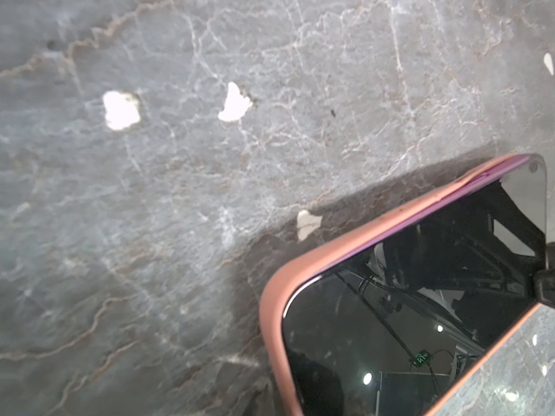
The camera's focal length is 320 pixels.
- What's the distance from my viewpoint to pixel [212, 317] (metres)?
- 0.092 metres
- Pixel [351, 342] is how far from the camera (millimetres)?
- 96 millimetres
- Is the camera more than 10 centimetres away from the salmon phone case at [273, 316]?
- no
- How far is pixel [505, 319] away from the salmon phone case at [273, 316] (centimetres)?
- 11.5 centimetres
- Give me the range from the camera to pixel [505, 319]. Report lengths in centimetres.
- 13.3 centimetres
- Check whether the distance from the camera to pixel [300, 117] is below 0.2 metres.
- yes
